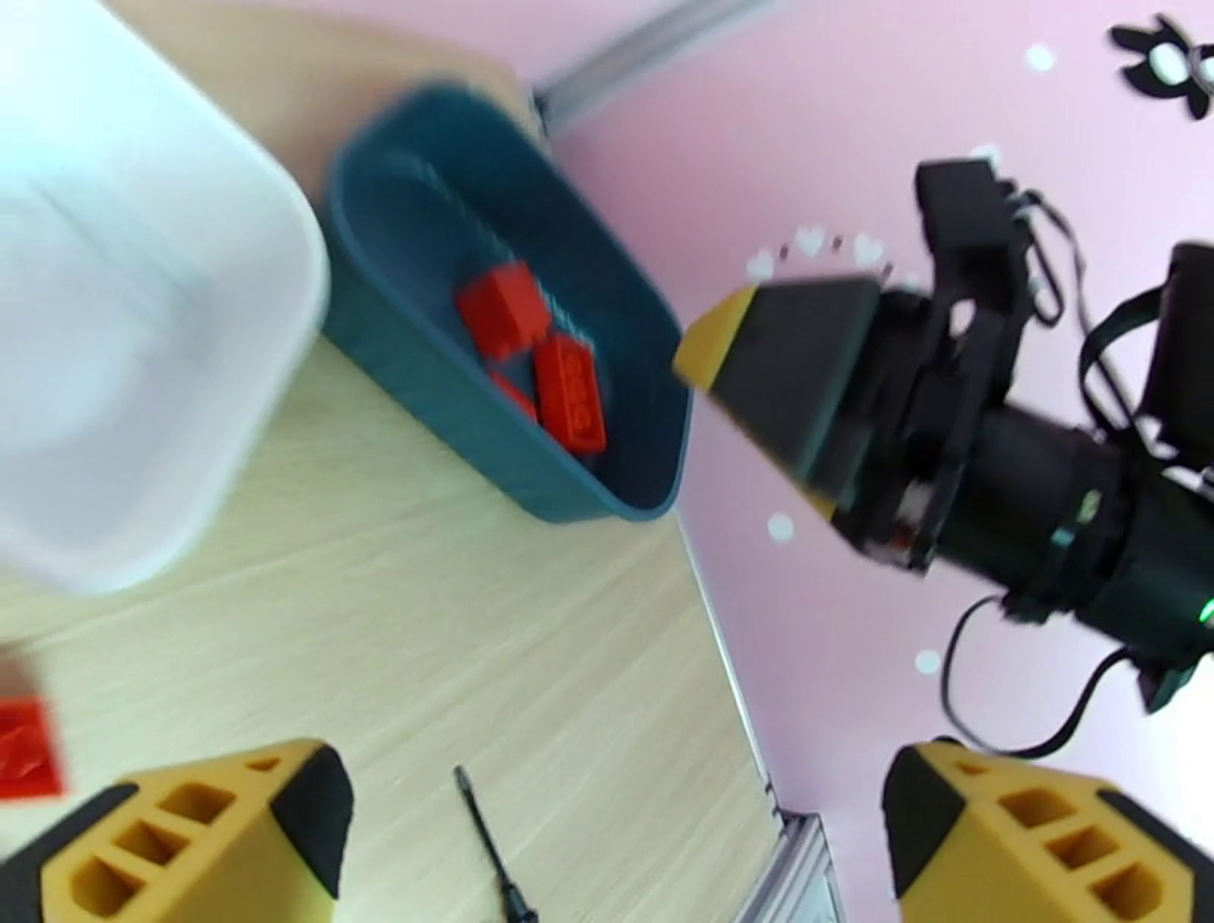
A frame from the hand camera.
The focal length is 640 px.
Input: Name the smaller of the two real objects: the teal bin located at (440, 196) or the red lego located at (503, 308).
(a) the teal bin
(b) the red lego
Output: b
Input: Relative to the teal bin located at (440, 196), how far left/right, up/down and forward/back is the red lego located at (503, 308), using the camera's directions?
(a) 4.3 cm right, 7.6 cm down, 1.5 cm back
(b) 4.3 cm right, 7.6 cm up, 1.5 cm back
(c) 4.3 cm left, 7.6 cm down, 1.5 cm back
(d) 4.3 cm left, 7.6 cm up, 1.5 cm back
Output: a
